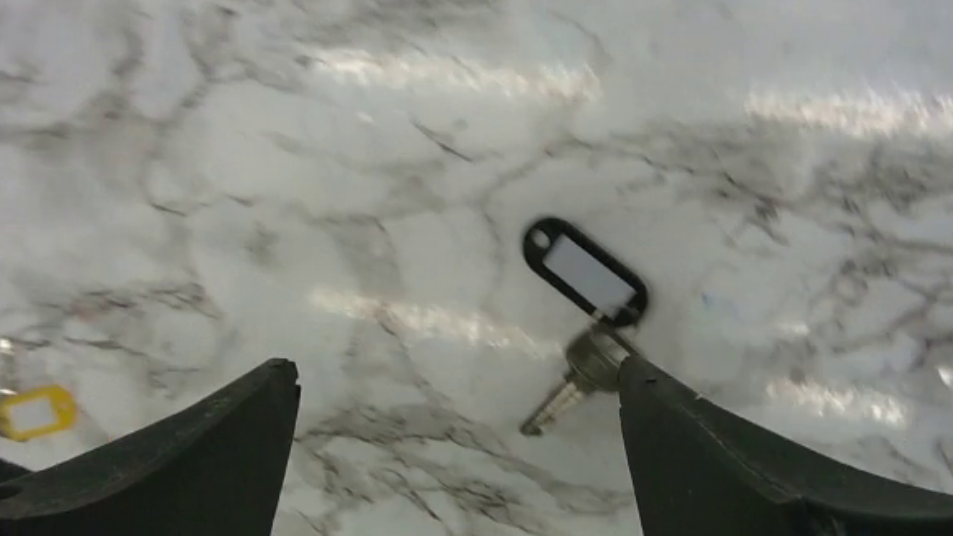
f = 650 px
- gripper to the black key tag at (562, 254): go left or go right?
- right
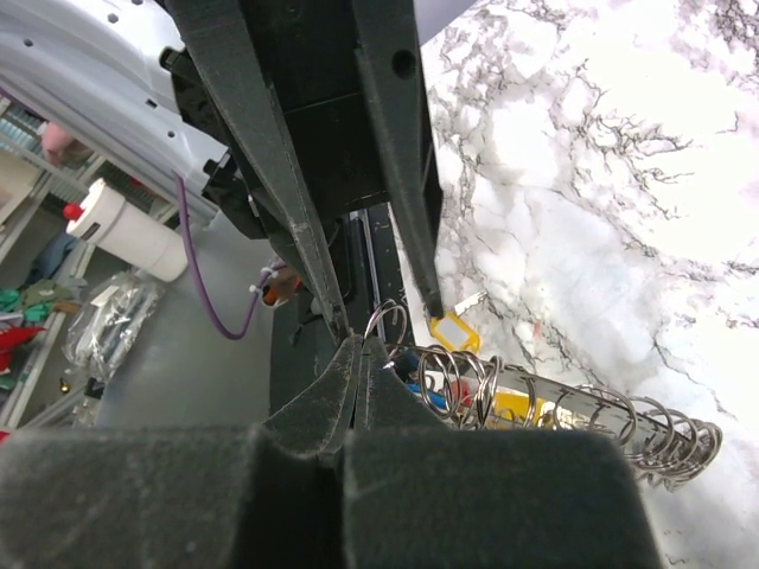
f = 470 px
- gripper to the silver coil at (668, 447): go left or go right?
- right
